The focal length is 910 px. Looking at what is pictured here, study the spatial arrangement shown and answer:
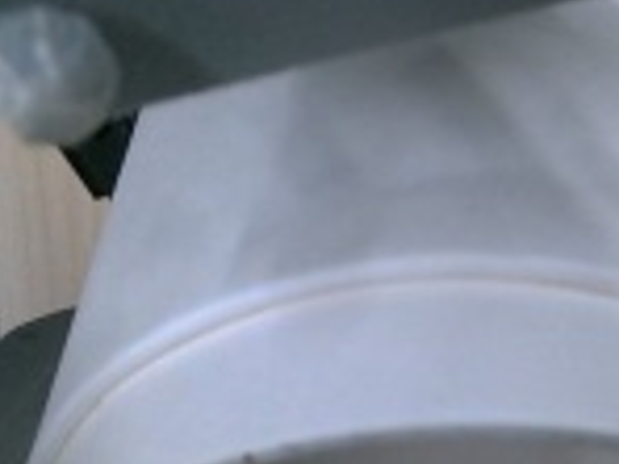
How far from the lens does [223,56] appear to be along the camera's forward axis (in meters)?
0.059

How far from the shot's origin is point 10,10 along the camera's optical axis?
0.056 meters

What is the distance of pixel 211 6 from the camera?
0.187ft

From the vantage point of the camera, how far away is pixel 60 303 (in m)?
0.255

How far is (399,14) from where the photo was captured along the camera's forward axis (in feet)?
0.192

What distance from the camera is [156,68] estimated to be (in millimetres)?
60

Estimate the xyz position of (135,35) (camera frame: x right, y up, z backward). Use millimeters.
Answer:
(-11, 12, -58)

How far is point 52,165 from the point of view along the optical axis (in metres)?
0.269

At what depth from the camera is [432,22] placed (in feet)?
0.194

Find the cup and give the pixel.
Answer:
[466, 432]

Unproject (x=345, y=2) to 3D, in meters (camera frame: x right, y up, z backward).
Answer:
(0.002, 0.014, -0.058)
